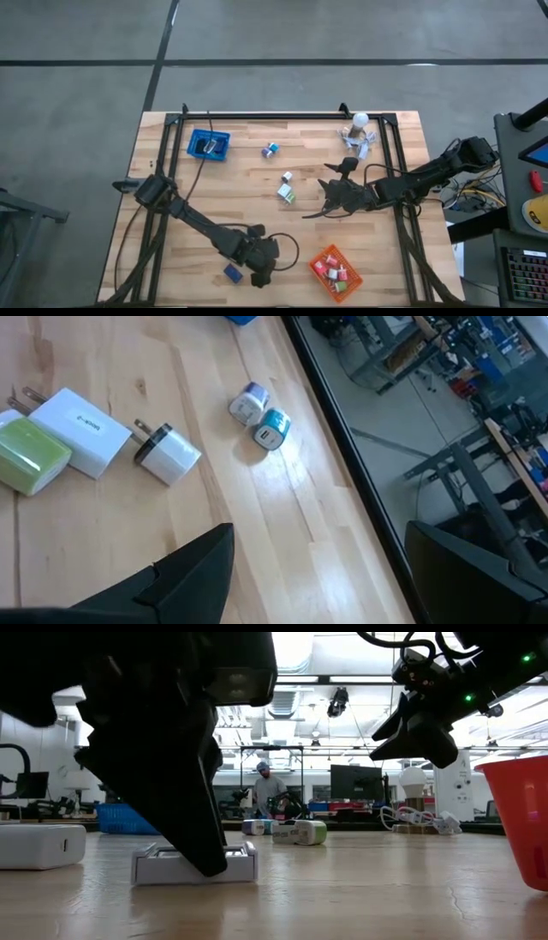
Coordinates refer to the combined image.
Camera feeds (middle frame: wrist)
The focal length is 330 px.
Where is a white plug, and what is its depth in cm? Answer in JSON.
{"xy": [168, 451], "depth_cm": 22.7}
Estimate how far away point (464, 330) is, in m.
3.400
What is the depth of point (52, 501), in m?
0.188
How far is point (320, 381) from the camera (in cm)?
50.9
